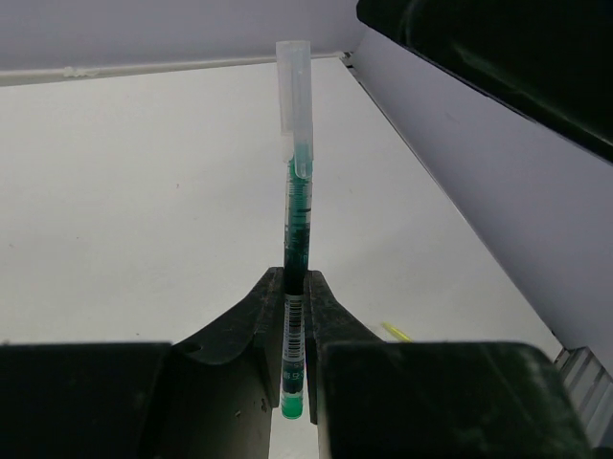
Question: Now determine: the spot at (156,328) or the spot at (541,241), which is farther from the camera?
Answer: spot at (541,241)

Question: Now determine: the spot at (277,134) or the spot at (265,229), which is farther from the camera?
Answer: spot at (277,134)

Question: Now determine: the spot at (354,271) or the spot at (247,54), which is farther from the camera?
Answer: spot at (247,54)

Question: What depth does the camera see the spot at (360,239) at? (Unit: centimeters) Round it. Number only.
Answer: 56

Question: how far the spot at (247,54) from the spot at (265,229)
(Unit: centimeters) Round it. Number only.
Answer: 35

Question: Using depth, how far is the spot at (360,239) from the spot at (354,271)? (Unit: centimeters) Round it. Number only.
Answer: 6

